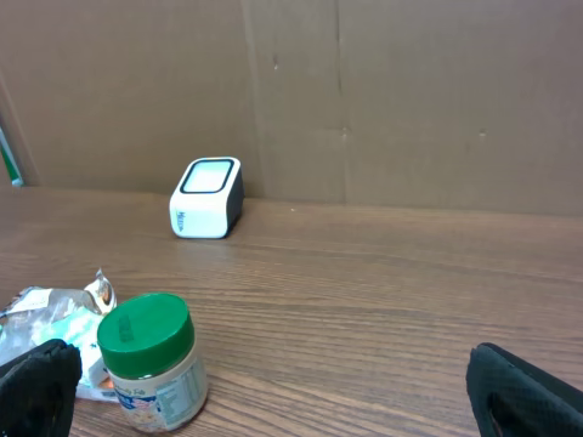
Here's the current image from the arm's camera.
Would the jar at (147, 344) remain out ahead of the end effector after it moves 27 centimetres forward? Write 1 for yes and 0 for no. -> 0
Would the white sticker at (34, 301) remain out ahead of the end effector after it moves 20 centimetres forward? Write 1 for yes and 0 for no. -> 1
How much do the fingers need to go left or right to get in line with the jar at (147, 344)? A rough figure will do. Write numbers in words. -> Left: nine centimetres.
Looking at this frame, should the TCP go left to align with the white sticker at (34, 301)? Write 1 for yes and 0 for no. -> 1
